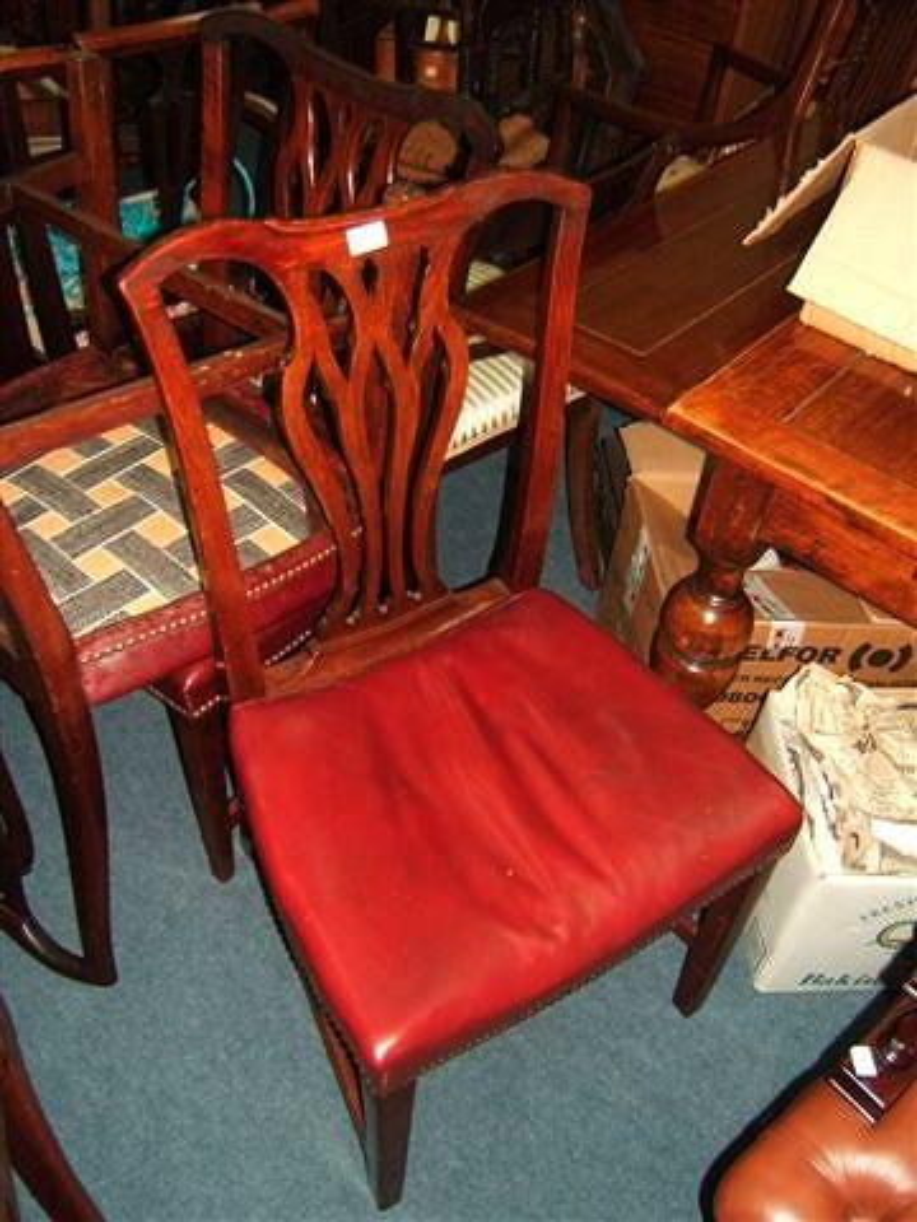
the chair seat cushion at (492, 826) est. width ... 0.5m
